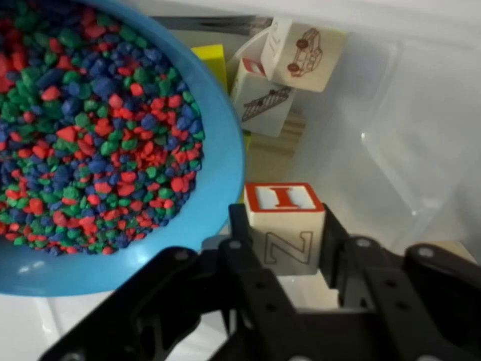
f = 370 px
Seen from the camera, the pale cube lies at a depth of 148 mm.
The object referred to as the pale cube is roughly 41 mm long.
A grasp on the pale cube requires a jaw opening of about 29 mm.
